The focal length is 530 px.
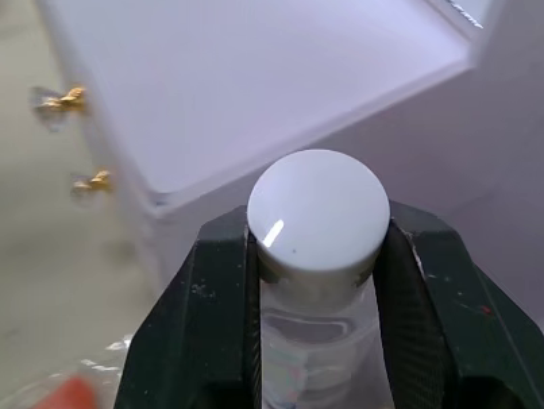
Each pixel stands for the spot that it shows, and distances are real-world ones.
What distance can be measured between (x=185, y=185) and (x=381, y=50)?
8.4 centimetres

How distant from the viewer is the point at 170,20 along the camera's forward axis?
0.18 meters

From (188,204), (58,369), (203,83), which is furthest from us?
(58,369)

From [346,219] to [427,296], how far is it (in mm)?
22

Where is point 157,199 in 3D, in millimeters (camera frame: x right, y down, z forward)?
(-31, -2, 142)

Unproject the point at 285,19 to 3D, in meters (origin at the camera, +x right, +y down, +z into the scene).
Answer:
(0.005, -0.066, 0.186)

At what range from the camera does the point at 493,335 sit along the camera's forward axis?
63mm

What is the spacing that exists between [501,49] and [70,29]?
142mm

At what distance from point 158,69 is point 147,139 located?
0.03 metres

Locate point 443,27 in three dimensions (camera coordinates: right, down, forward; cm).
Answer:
(6.1, -6.3, 18.5)

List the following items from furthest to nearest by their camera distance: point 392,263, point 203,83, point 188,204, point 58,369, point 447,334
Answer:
point 58,369 > point 203,83 > point 188,204 > point 392,263 > point 447,334

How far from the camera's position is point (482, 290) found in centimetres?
6.8

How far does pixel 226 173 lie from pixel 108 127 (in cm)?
4.0

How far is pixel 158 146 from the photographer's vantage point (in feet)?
0.50

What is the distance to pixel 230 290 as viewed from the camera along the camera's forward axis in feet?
0.23

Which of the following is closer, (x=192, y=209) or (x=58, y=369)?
(x=192, y=209)

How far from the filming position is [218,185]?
144 millimetres

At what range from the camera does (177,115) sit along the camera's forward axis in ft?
0.52

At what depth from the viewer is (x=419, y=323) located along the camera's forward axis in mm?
70

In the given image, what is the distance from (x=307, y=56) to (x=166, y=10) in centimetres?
5.4

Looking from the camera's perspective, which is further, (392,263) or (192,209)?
(192,209)

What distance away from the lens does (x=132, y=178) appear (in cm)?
14.7

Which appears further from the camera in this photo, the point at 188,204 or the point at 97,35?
the point at 97,35
